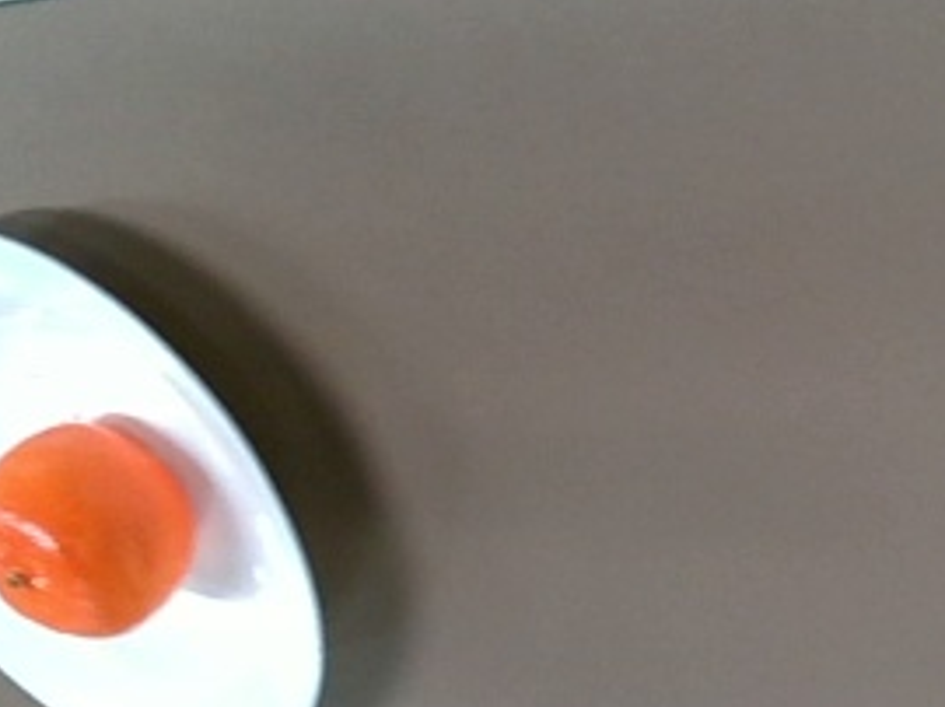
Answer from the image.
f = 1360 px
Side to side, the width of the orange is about 73 millimeters.
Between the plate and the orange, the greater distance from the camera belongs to the plate.
